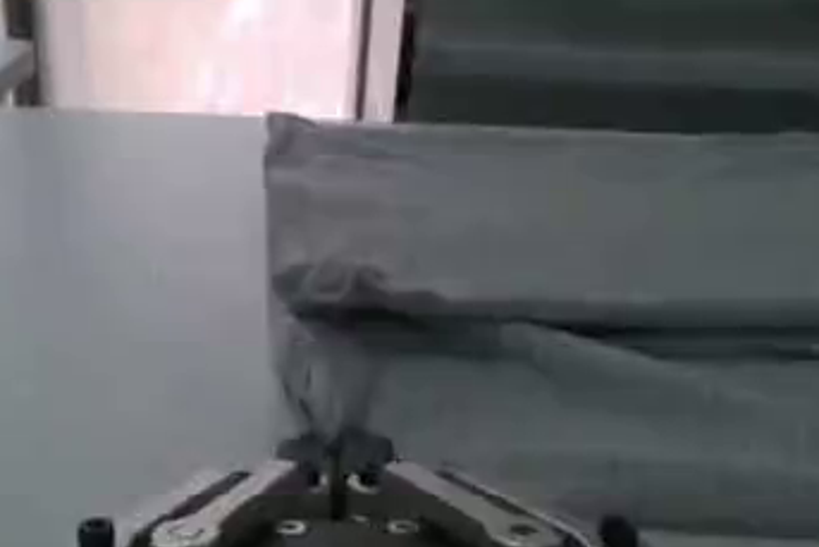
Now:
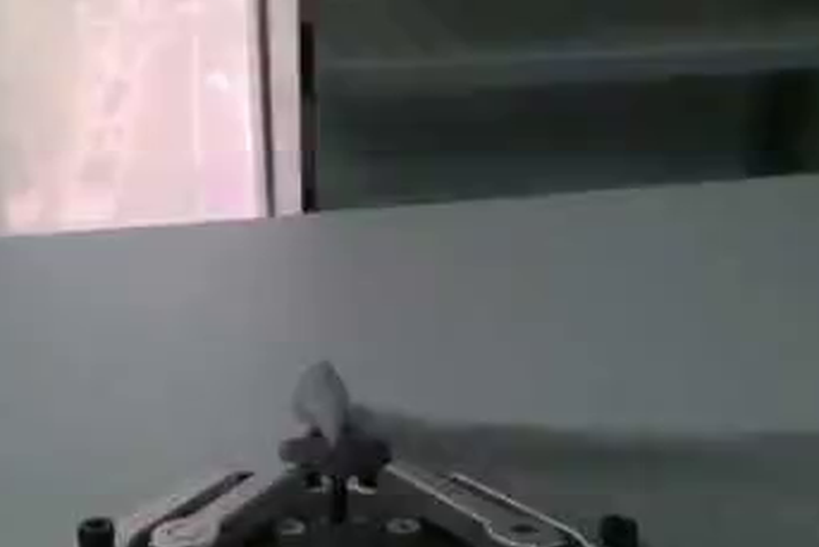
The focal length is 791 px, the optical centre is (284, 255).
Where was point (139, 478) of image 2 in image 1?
[229, 272]
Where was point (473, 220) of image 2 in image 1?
[563, 142]
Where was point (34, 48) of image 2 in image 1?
[145, 23]
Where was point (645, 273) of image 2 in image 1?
[732, 193]
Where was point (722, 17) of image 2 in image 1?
out of view
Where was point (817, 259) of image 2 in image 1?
out of view
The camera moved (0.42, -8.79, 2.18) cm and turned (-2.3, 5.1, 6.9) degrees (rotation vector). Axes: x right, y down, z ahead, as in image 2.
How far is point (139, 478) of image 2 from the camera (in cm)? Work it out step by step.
Match in image 1: (229, 272)
Lens distortion: small
Without the rotation = (229, 272) rotated by (2.3, -5.1, -6.9) degrees = (158, 251)
Parallax in y = 251 - 478 = -227 px
Pixels from centre = 251 - 255 = -4 px
Depth = (focal length × move down - pixels from centre × move ahead) / parallax = (791 × (-8.79) - (-4) × 2.18) / (-227) = (-6952.89 - (-8.72)) / (-227) = -6944.17 / (-227) = 30.6 cm
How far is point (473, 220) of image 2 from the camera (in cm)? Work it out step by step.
Match in image 1: (563, 142)
Lens distortion: small
Without the rotation = (563, 142) rotated by (2.3, -5.1, -6.9) degrees = (471, 85)
Parallax in y = 85 - 220 = -135 px
Pixels from centre = 85 - 255 = -170 px
Depth = (focal length × move down - pixels from centre × move ahead) / parallax = (791 × (-8.79) - (-170) × 2.18) / (-135) = (-6952.89 - (-370.6)) / (-135) = -6582.29 / (-135) = 48.8 cm
